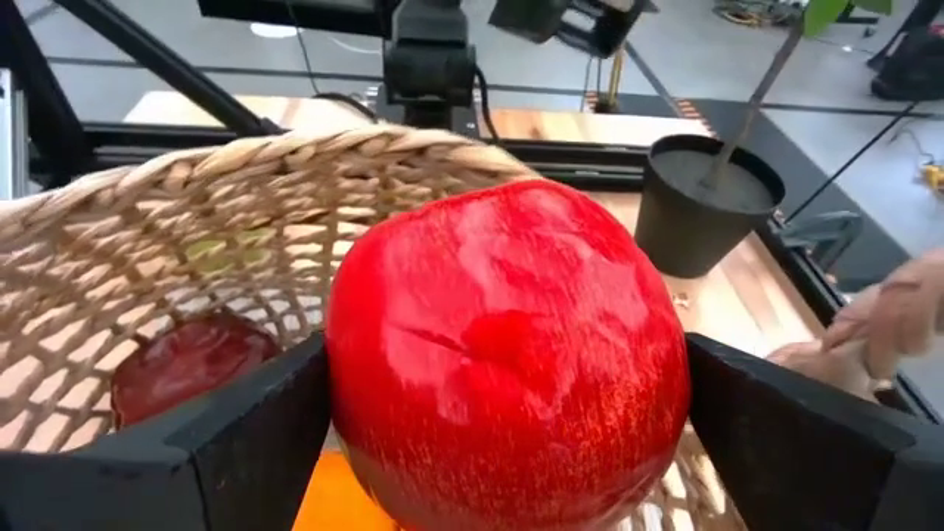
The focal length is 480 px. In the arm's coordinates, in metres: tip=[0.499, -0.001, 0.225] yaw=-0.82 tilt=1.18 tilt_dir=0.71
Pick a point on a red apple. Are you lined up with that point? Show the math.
Red apple: at (508, 366)
Spot straight below the gripper: (514, 349)
Gap right in the image ≈ -0.005 m
Gap up in the image ≈ -0.020 m
Image right, in the arm's axes = (cos(yaw), sin(yaw)) = (cos(-0.82), sin(-0.82)) = (0.682, -0.731)
Image up, in the arm's axes = (-sin(yaw), cos(yaw)) = (0.731, 0.682)
Move = gap right · image right + gap up · image up = -0.005 · (0.682, -0.731) + (-0.020) · (0.731, 0.682) = (-0.018, -0.010) m
Target = tip + move = (0.499, -0.001) + (-0.018, -0.010) = (0.481, -0.011) m
Distance to move = √((-0.018)² + (-0.010)²) = 0.021 m
Lined up (within 0.02 m)? 0.021 ≥ 0.02, so no
